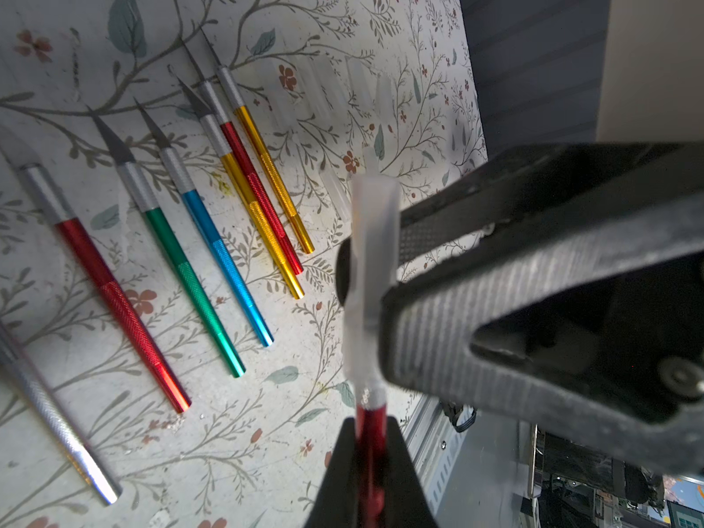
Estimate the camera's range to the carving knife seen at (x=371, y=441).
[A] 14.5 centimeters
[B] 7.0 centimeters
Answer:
B
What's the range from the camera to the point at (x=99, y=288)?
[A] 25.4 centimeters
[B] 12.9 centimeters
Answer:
B
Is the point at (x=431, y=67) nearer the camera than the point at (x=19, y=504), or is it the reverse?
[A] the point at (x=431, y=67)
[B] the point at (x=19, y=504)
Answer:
B
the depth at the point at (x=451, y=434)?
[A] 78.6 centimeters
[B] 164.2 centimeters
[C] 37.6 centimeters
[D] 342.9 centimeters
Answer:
C
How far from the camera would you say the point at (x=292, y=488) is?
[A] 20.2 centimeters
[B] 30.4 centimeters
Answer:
A
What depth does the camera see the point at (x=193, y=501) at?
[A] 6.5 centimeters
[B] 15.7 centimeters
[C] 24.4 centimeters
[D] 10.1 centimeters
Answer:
B
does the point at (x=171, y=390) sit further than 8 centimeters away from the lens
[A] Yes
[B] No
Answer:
A
